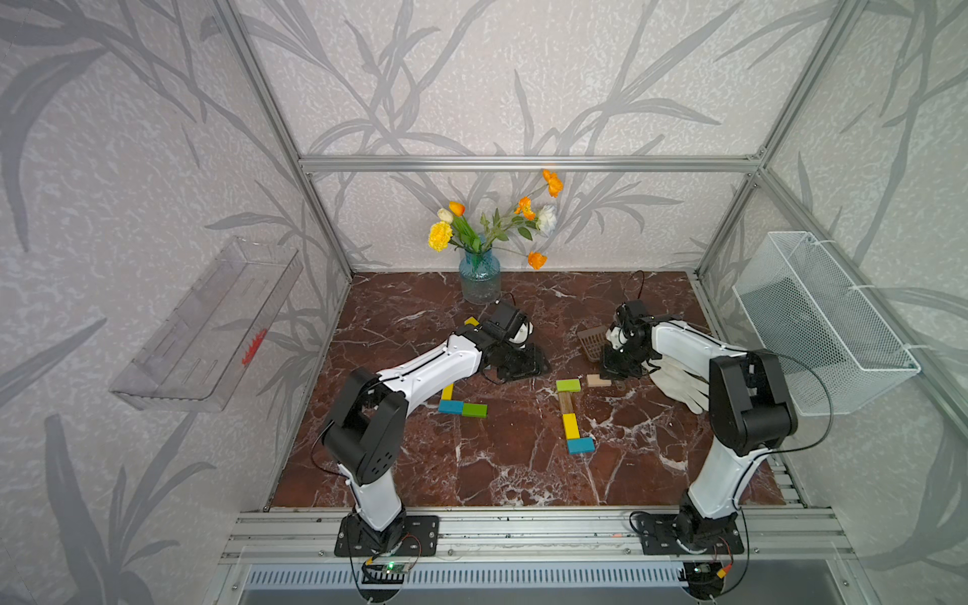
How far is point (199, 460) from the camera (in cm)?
69.2
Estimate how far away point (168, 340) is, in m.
0.617
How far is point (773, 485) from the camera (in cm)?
81.9
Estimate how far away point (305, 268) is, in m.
1.035
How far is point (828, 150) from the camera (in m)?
0.791
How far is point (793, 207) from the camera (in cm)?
85.1
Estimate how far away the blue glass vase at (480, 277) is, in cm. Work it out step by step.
Endpoints: (460, 277), (500, 277)
Actual size ≈ 11.7 cm
Size in the image = 500 - 460 = 40 px
Focal length ≈ 370 px
Depth = focal length * actual size / size in the image = 370 * 11.7 / 40 = 108.2 cm
